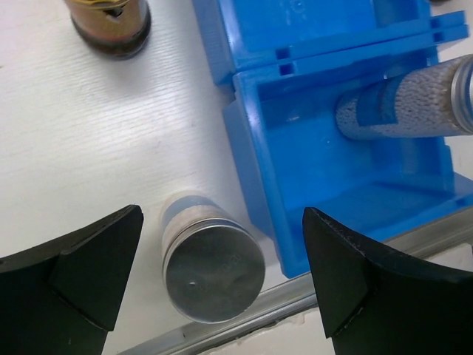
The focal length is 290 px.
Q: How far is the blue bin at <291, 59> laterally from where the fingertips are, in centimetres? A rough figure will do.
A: 5 cm to the right, approximately.
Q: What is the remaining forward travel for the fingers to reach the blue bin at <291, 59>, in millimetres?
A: 110 mm or so.
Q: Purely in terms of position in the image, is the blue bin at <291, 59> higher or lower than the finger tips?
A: The blue bin at <291, 59> is higher in the image.
